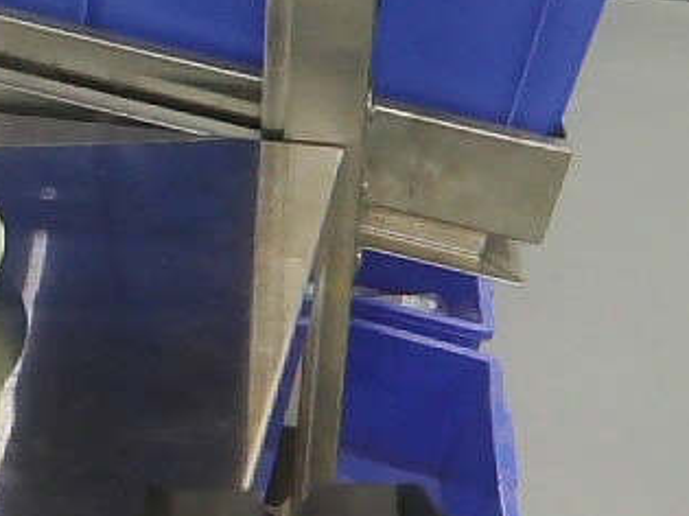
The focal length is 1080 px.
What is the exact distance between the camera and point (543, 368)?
1943mm

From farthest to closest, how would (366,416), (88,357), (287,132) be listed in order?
(366,416)
(287,132)
(88,357)

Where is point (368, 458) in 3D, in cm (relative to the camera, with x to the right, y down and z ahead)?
(2.8, 23.4, 126.5)

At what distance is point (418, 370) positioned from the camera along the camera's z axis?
1.221 m

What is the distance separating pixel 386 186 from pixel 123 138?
0.174 meters

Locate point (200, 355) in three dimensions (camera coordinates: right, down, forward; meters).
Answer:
(-0.055, 0.037, 0.406)

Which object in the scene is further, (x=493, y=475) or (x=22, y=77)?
(x=493, y=475)

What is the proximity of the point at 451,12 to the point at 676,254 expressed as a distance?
184.1cm

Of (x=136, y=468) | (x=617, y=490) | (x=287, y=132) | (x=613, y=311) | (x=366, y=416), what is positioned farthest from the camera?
(x=613, y=311)

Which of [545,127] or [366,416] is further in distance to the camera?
[366,416]

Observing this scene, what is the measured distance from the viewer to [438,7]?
2.206ft

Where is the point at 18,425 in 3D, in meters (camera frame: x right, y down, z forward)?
(-0.109, 0.056, 0.357)

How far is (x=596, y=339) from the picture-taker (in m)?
2.047

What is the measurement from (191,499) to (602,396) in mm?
1839

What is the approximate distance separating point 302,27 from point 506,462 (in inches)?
23.71

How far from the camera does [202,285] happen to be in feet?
1.507

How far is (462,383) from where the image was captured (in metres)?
1.216

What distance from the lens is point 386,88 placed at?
700 millimetres

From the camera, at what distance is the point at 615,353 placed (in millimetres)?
2003

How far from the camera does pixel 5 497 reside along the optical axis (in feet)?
1.064

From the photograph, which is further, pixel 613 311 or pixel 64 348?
pixel 613 311

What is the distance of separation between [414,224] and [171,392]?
0.366 metres

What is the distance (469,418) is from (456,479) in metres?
0.069
